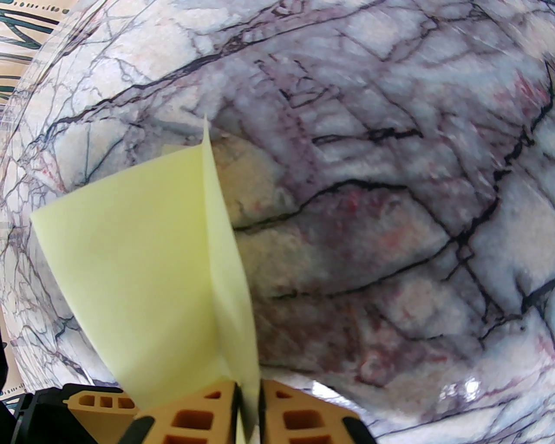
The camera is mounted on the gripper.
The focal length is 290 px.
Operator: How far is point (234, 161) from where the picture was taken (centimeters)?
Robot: About 11.3 centimetres
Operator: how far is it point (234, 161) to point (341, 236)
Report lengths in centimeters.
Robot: About 5.0 centimetres
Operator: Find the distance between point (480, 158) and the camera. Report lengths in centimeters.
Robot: About 6.8 centimetres
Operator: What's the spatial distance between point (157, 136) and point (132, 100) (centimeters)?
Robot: About 3.7 centimetres
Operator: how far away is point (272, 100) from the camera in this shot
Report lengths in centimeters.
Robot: About 10.4 centimetres
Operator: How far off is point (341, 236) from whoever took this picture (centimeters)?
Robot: About 9.3 centimetres
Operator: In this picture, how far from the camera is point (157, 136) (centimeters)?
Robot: About 13.6 centimetres
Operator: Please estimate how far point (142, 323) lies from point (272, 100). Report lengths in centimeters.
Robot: About 10.1 centimetres
